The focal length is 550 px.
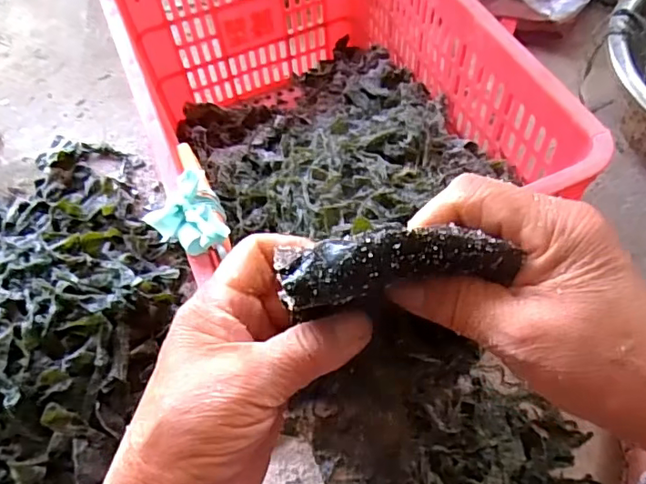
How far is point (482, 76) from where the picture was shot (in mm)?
574

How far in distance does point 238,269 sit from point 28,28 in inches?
42.29

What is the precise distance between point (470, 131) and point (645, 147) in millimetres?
280

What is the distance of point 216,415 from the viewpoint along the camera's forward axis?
0.19 m

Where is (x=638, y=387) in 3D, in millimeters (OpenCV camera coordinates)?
(98, 45, 169)

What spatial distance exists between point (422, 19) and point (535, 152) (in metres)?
0.22

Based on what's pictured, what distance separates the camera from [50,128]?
90.7 centimetres

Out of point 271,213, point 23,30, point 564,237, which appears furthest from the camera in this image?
point 23,30

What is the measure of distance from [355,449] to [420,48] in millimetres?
482

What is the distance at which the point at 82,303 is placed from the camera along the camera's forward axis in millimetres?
625

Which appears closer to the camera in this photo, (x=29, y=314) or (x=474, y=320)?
(x=474, y=320)

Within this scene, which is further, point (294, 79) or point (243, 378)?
point (294, 79)

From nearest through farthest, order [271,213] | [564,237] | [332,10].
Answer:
1. [564,237]
2. [271,213]
3. [332,10]

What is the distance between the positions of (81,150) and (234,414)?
0.79 metres

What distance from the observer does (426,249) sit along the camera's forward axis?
0.19 metres

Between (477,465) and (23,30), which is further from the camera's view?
(23,30)

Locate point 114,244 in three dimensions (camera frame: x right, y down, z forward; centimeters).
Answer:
(-27.8, 0.3, 72.7)

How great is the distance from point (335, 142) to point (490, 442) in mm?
361

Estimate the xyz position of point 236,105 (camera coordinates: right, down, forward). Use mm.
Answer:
(-143, -225, 897)

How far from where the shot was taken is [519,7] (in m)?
0.97

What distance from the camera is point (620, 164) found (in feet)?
2.64

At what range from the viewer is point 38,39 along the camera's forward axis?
3.407 feet

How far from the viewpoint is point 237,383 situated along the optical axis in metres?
0.19
